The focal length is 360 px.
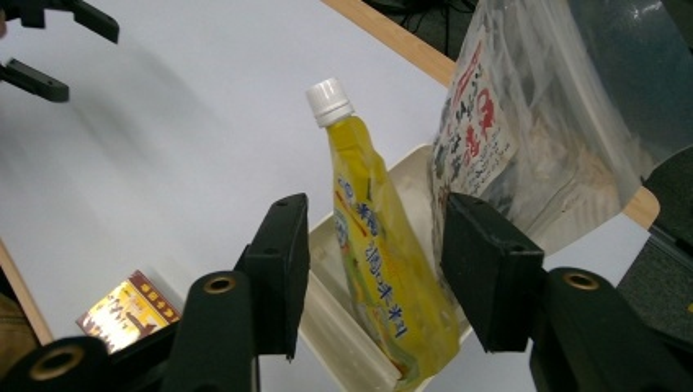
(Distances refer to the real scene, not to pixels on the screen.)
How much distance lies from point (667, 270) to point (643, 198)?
3.036 feet

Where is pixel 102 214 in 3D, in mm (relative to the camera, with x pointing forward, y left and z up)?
(364, 251, -19)

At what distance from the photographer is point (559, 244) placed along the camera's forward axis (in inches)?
5.54

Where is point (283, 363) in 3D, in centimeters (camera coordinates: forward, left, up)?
(30.4, 5.3, -14.4)

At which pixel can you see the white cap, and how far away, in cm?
(329,102), 18.0 cm

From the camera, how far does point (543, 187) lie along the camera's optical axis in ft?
0.470

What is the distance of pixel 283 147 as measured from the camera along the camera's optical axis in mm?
420

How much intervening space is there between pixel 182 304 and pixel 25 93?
1.161ft

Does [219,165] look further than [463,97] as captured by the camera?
Yes

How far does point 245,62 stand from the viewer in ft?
1.605

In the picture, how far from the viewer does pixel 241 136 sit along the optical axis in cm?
42.5

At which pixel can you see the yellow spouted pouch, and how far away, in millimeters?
[380, 262], 209 millimeters

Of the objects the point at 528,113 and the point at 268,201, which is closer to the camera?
the point at 528,113

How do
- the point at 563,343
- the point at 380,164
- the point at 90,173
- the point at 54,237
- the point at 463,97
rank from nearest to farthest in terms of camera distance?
the point at 563,343 < the point at 380,164 < the point at 463,97 < the point at 54,237 < the point at 90,173

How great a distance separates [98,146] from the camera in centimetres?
40.5

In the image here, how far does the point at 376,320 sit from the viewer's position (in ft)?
0.757

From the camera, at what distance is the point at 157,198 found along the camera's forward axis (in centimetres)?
37.7

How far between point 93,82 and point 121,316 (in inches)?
12.80

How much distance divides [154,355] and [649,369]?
3.02 inches
